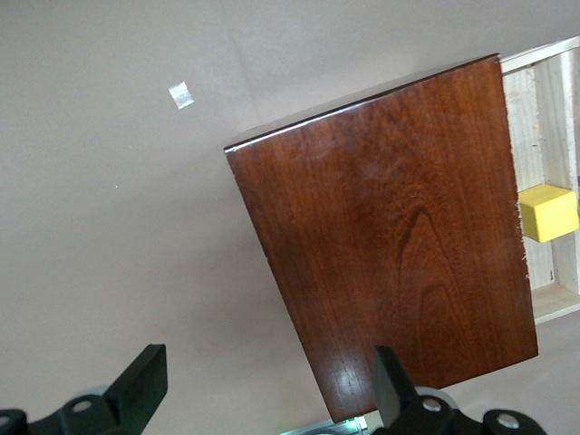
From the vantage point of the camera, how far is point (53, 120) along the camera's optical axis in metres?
0.483

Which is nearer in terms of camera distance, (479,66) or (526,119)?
(479,66)

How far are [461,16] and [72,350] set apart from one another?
0.799 metres

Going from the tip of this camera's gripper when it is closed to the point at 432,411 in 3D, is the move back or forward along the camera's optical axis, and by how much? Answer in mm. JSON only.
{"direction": "back", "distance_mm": 65}

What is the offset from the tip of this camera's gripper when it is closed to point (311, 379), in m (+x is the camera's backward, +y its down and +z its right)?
(-0.485, 0.231, 0.045)

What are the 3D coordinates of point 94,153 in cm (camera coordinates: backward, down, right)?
(-50.0, -9.7, -28.4)

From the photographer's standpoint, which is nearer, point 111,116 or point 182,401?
point 111,116

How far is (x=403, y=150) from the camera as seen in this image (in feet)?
1.052

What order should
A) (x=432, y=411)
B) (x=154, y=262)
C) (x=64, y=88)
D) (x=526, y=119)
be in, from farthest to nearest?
(x=154, y=262), (x=64, y=88), (x=526, y=119), (x=432, y=411)

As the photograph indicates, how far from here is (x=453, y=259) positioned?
1.179 ft

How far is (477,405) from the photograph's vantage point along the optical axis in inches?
27.40

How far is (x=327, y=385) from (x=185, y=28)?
1.580ft

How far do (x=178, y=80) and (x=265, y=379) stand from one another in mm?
521

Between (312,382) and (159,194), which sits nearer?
(159,194)

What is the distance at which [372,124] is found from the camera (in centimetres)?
31.1

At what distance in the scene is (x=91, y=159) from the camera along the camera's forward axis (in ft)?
1.648

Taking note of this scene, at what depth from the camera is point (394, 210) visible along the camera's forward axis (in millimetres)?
337

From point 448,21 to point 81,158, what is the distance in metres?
0.552

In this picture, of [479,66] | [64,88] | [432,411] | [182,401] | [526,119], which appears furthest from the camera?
[182,401]

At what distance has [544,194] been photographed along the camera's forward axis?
0.408m

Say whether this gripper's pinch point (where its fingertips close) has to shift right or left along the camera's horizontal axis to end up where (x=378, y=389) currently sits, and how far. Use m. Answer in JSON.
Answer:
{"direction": "right", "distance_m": 0.044}

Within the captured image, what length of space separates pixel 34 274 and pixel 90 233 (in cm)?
11.6

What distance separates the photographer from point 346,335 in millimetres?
377

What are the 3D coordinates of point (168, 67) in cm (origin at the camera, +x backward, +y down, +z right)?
(-47.3, -20.9, -16.9)

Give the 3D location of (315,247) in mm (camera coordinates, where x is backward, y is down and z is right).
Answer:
(-342, 26, 22)

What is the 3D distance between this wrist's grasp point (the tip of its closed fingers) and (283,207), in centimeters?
18.0

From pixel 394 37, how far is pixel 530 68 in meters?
0.176
